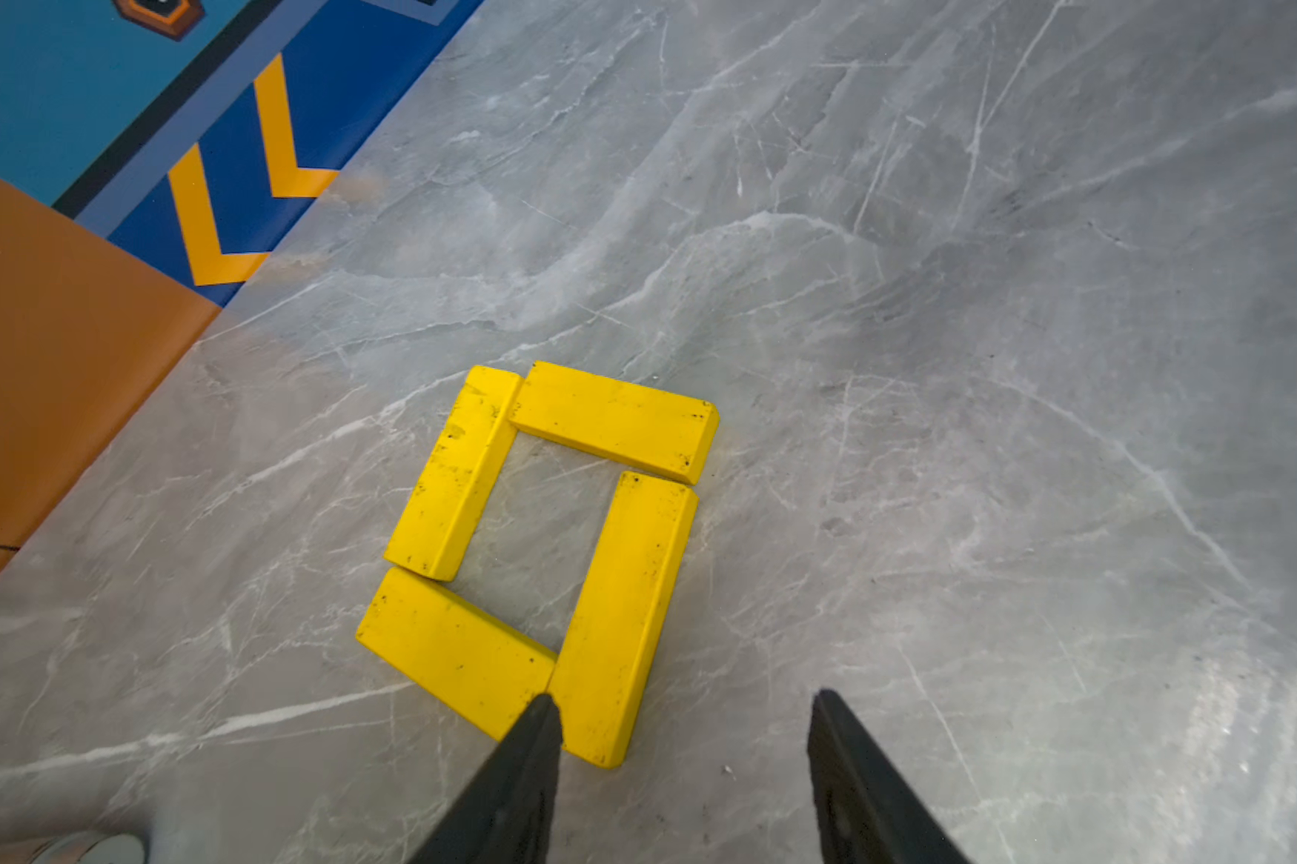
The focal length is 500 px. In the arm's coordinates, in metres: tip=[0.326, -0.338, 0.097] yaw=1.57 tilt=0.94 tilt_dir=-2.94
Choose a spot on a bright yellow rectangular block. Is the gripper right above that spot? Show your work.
Bright yellow rectangular block: pixel (443, 510)
Going straight down, the gripper lands at: (755, 704)
Error right in the image ≈ -0.128 m
Error up in the image ≈ 0.069 m
Image right, in the arm's axes = (cos(yaw), sin(yaw)) = (cos(1.57), sin(1.57)) = (0.001, 1.000)
Image up, in the arm's axes = (-sin(yaw), cos(yaw)) = (-1.000, 0.001)
Move = error right × image right + error up × image up = -0.128 × (0.001, 1.000) + 0.069 × (-1.000, 0.001) = (-0.069, -0.128) m
Goal = tip + move = (0.326, -0.338) + (-0.069, -0.128) = (0.257, -0.466) m
Distance to move = √((-0.069)² + (-0.128)²) = 0.145 m
Lined up (within 0.02 m)? 0.145 ≥ 0.02, so no
